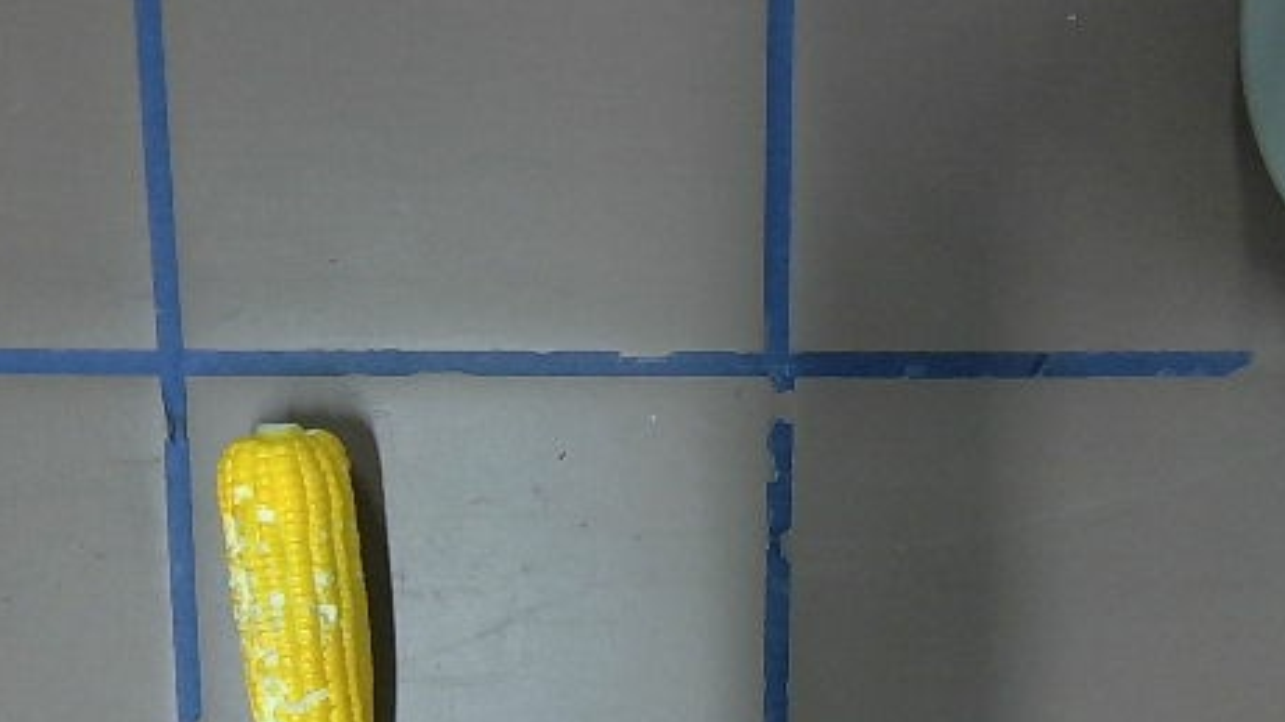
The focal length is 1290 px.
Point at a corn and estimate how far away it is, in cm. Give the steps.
Pixel: (296, 653)
Edge pixels: (245, 663), (372, 648)
Apparent size = √((372 − 245)² + (663 − 648)²) = 128 px
True size ≈ 4.7 cm
Depth = focal length × true size / apparent size = 1290 × 4.7 / 128 = 47.4 cm
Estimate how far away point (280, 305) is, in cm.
50.4
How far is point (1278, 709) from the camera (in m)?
0.526
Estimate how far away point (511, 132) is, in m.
0.492
